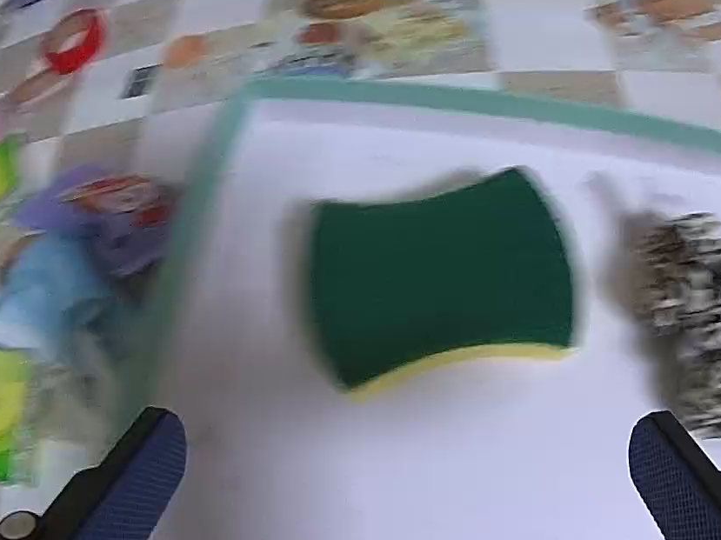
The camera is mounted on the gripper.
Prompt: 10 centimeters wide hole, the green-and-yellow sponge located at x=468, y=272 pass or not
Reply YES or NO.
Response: YES.

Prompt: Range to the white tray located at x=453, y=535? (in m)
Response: The white tray located at x=453, y=535 is at a depth of 0.176 meters.

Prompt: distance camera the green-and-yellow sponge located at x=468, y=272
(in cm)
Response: The green-and-yellow sponge located at x=468, y=272 lies at roughly 18.7 centimeters from the camera.

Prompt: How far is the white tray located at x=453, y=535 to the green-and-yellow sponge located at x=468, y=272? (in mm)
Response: The distance separating the white tray located at x=453, y=535 and the green-and-yellow sponge located at x=468, y=272 is roughly 97 millimeters.

